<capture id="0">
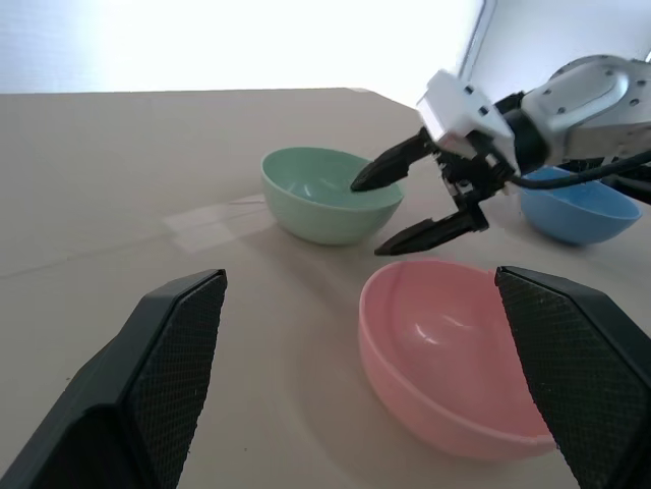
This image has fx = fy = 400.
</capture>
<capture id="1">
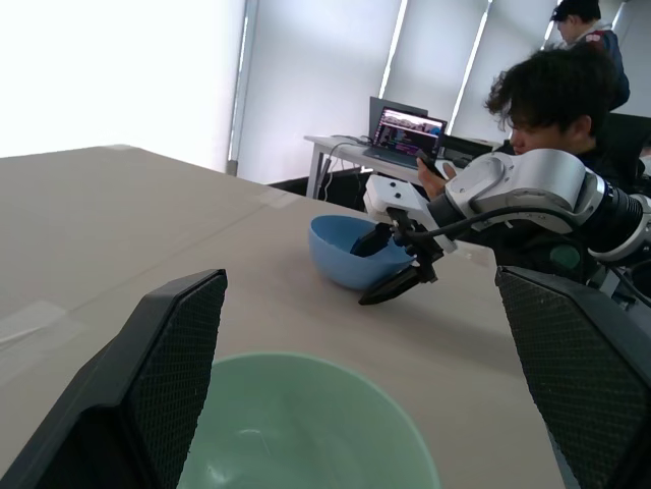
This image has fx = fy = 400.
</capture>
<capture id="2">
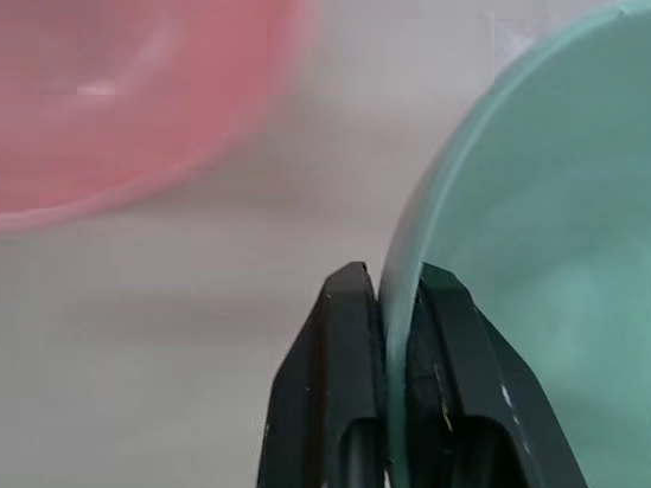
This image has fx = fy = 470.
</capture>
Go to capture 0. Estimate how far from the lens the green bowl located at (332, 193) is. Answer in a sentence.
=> The distance between the lens and the green bowl located at (332, 193) is 404 millimetres.
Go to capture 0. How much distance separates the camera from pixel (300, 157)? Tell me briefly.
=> From the lens, pixel (300, 157) is about 398 millimetres away.
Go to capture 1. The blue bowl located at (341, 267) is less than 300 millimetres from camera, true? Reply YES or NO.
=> NO.
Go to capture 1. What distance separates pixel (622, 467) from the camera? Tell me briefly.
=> Judging by eye, pixel (622, 467) is 62 millimetres from the camera.
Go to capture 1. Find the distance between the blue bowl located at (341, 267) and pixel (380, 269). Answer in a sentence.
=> The 3D distance between the blue bowl located at (341, 267) and pixel (380, 269) comes to 42 millimetres.
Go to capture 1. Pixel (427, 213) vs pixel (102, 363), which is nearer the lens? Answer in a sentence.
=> In the depth comparison of pixel (427, 213) and pixel (102, 363), the closer one is pixel (102, 363).
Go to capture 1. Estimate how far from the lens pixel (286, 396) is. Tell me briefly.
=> Pixel (286, 396) appears at a camera distance of 260 millimetres.
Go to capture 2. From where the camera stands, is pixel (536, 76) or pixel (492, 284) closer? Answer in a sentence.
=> Comparing how far pixel (536, 76) and pixel (492, 284) are from the camera, the nearer is pixel (536, 76).
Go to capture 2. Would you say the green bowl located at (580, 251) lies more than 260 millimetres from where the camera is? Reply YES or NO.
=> NO.
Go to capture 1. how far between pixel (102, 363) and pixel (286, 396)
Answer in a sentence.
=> A straight line from pixel (102, 363) to pixel (286, 396) would be 215 millimetres long.
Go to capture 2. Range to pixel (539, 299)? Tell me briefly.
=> In camera coordinates, pixel (539, 299) has a depth of 124 millimetres.
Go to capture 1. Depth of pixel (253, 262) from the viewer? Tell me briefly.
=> The distance from the camera to pixel (253, 262) is 459 millimetres.
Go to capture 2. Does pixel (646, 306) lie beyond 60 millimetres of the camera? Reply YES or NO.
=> YES.
